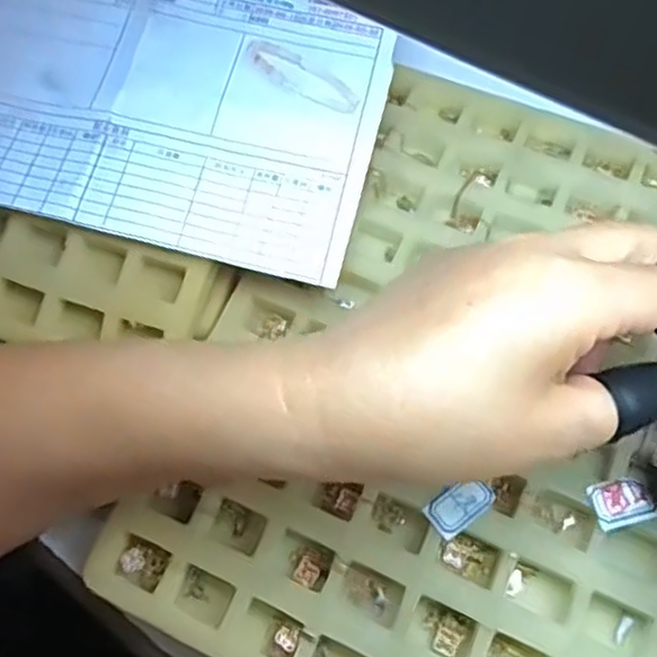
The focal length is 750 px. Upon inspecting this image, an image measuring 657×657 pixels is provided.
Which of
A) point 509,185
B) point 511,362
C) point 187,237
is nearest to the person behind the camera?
point 511,362

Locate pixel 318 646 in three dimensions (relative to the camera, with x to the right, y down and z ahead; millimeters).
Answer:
(-4, 109, 258)

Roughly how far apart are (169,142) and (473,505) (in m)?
0.183

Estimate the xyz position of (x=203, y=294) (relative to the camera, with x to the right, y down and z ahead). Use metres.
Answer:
(-0.049, -0.013, 0.292)

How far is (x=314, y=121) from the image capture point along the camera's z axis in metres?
0.307

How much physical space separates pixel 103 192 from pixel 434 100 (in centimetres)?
16.1

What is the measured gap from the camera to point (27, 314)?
288mm

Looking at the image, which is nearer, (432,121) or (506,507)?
(506,507)

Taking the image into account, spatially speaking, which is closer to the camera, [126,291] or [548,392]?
[548,392]

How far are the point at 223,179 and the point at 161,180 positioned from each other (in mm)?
25

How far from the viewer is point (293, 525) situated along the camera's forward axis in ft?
0.901

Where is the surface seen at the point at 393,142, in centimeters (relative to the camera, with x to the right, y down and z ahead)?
(2.9, -8.4, 33.6)

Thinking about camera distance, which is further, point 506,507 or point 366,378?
point 506,507

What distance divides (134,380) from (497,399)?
0.355ft

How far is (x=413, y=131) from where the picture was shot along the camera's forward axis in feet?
1.136

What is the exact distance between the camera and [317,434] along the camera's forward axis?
205mm

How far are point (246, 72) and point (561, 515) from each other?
0.712ft

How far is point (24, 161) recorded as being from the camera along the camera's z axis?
0.294 meters

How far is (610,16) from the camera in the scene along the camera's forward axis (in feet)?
1.989

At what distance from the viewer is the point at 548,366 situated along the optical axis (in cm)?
20.0

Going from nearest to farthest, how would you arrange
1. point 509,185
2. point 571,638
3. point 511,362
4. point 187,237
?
point 511,362
point 571,638
point 187,237
point 509,185

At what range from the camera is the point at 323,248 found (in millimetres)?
288

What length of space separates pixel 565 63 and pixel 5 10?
1.554 feet
